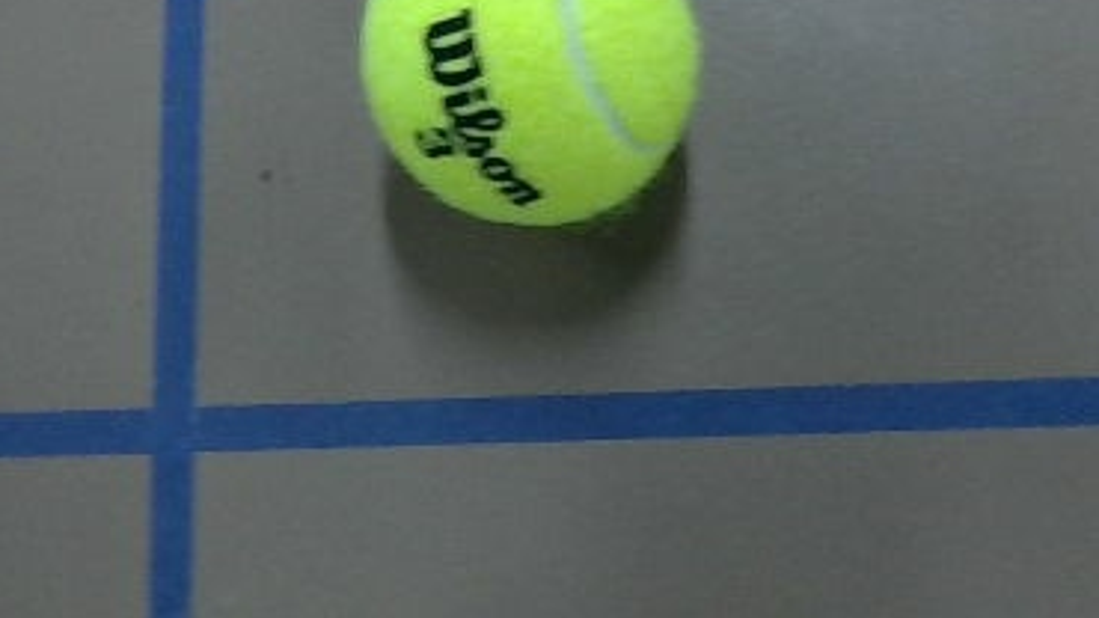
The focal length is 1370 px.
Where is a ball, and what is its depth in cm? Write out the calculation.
Pixel: (527, 34)
Opposite edges: (363, 56), (699, 56)
Size in pixels = 699 − 363 = 336 px
True size ≈ 6.7 cm
Distance from the camera = focal length × true size ÷ size in pixels = 1370 × 6.7 ÷ 336 = 27.3 cm
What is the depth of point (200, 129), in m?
0.33
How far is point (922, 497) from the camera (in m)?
0.29
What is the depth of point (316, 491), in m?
0.30
